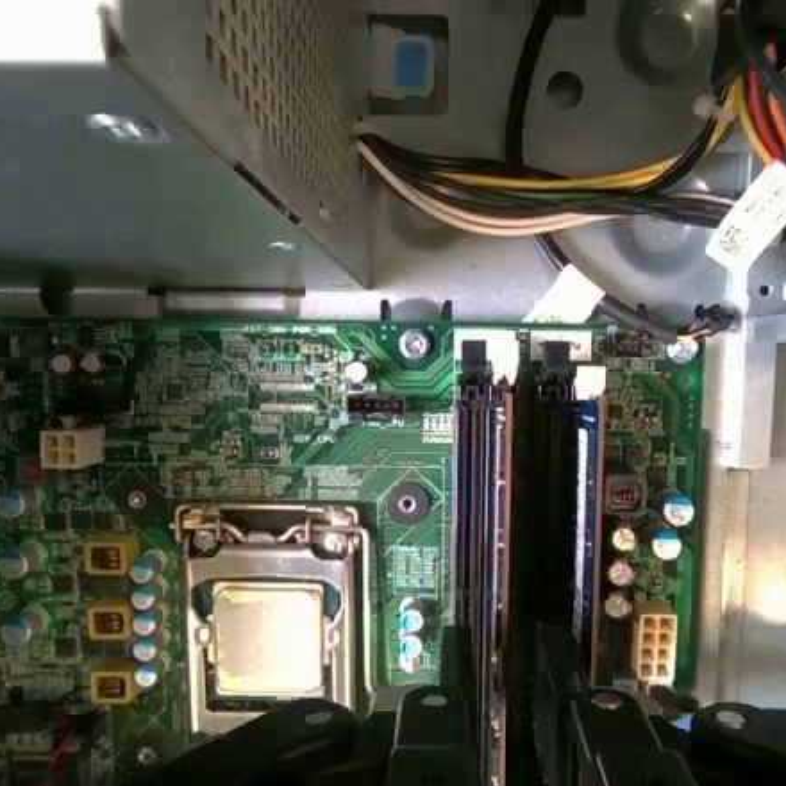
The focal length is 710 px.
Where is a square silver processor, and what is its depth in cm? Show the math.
Pixel: (267, 651)
Edges: (268, 581), (268, 695)
Size in pixels = 695 - 581 = 114 px
Real size ≈ 3.3 cm
Depth = focal length * real size / size in pixels = 710 * 3.3 / 114 = 20.6 cm
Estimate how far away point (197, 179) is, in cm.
7.8
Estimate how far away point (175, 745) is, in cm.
20.2
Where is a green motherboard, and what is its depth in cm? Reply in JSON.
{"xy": [81, 472], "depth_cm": 19.4}
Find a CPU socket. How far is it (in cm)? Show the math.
Pixel: (275, 572)
Edges: (188, 622), (364, 608)
Size in pixels = sqrt((364 - 188)^2 + (622 - 608)^2) = 177 px
Real size ≈ 4.8 cm
Depth = focal length * real size / size in pixels = 710 * 4.8 / 177 = 19.3 cm
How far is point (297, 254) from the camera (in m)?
0.13
